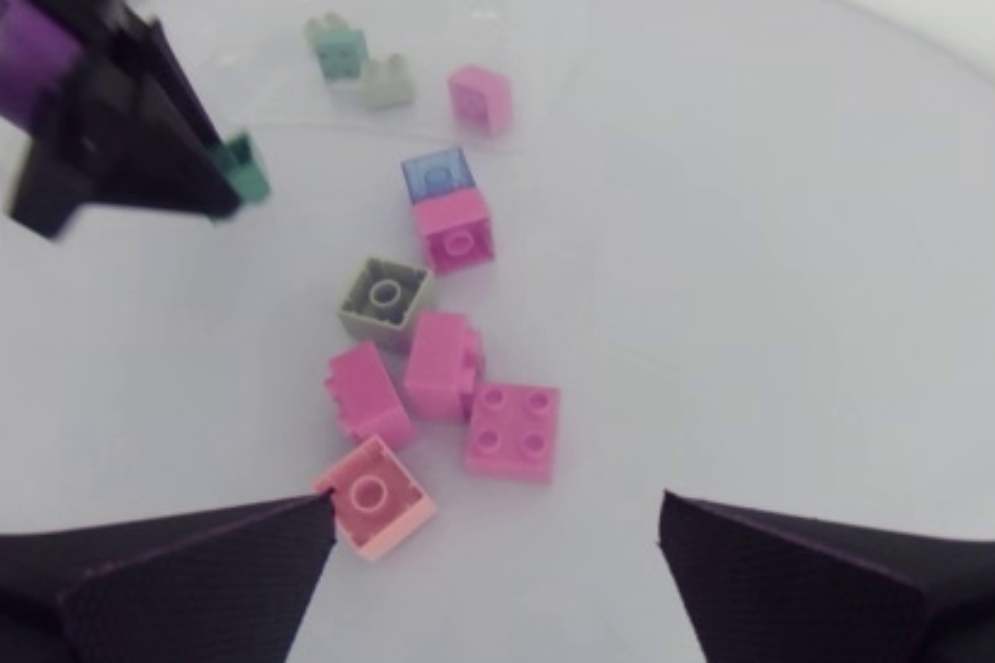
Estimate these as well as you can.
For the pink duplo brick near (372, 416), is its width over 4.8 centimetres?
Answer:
no
